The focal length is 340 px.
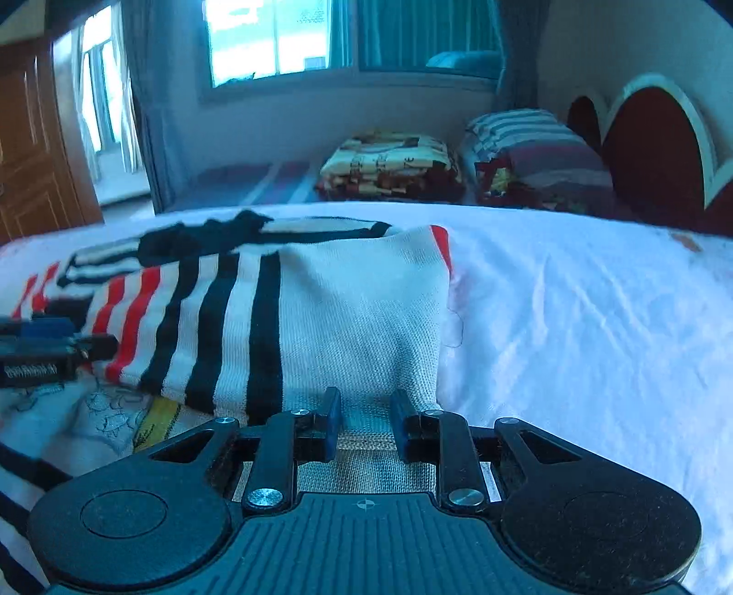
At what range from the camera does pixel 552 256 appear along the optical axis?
26.5cm

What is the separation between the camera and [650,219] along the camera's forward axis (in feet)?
2.921

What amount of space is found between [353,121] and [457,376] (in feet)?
5.398

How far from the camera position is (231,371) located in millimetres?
174

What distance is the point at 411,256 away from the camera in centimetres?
24.4

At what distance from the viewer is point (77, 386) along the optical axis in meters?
0.162

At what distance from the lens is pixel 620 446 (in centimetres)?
12.6

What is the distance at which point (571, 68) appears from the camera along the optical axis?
116.3cm

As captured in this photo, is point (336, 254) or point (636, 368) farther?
point (336, 254)

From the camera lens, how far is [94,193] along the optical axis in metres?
1.793

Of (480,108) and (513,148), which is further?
(480,108)

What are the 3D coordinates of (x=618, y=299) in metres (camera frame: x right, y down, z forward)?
(0.201, -0.014, 0.216)

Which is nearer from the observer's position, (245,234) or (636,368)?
(636,368)

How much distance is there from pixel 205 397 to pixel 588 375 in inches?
8.24

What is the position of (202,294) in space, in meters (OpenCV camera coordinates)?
(-0.117, -0.016, 0.225)

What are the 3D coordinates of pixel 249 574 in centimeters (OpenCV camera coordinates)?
(-1.7, 3.9, 3.8)

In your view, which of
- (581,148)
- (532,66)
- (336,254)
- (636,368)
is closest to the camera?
(636,368)

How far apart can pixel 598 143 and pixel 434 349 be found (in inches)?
63.79

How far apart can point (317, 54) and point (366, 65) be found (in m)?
0.292

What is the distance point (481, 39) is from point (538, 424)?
81.48 inches

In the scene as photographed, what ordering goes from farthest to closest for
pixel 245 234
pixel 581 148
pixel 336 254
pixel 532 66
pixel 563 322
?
pixel 532 66
pixel 581 148
pixel 245 234
pixel 336 254
pixel 563 322

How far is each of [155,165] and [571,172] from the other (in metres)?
1.925

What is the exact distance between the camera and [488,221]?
32.3 centimetres
